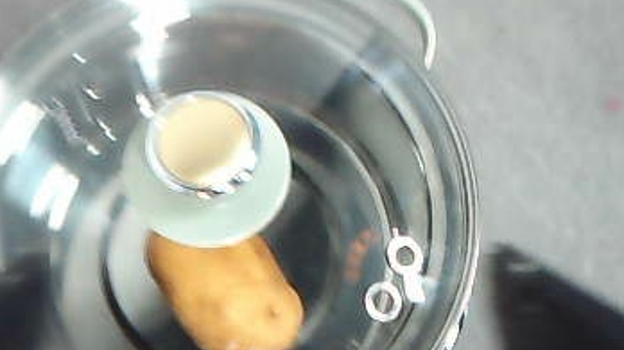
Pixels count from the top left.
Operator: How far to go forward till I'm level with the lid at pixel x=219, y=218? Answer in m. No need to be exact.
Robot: ~0.19 metres.
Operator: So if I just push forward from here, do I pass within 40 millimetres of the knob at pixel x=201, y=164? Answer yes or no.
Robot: No.
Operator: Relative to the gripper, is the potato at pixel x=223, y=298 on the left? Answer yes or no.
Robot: Yes.
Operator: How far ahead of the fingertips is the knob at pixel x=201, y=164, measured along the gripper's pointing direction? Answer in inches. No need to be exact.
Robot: ~7 inches.
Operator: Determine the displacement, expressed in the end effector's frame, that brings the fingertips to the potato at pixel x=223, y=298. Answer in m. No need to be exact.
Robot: Left 0.02 metres; down 0.15 metres; forward 0.23 metres.
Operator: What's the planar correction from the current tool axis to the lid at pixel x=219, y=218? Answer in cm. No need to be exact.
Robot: Left 2 centimetres; down 9 centimetres.
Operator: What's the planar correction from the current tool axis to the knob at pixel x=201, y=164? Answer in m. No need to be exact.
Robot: Left 0.03 metres; down 0.06 metres.
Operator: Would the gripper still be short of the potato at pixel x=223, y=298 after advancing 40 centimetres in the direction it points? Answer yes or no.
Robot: No.
